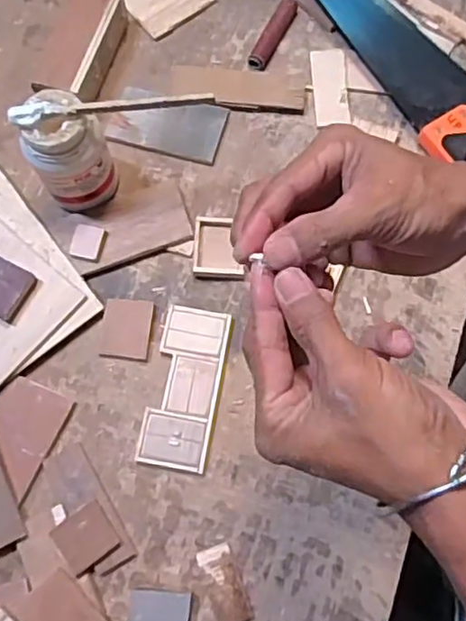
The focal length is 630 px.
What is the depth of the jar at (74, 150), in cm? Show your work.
Edge pixels: (33, 94), (104, 205)
True size across the line of sight ≈ 13.5 cm
Apparent size = √((104 - 33)² + (205 - 94)²) = 132 px
Depth = focal length × true size / apparent size = 630 × 13.5 / 132 = 64.4 cm
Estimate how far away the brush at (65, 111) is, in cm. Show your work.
Edge pixels: (7, 116), (212, 93)
True size across the line of sight ≈ 19.2 cm
Apparent size = √((212 - 7)² + (116 - 93)²) = 206 px
Depth = focal length × true size / apparent size = 630 × 19.2 / 206 = 58.7 cm
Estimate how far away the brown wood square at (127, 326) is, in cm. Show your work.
Edge pixels: (131, 299), (122, 359)
True size across the line of sight ≈ 6.2 cm
Apparent size = √((131 - 122)² + (359 - 299)²) = 61 px
Depth = focal length × true size / apparent size = 630 × 6.2 / 61 = 64.0 cm
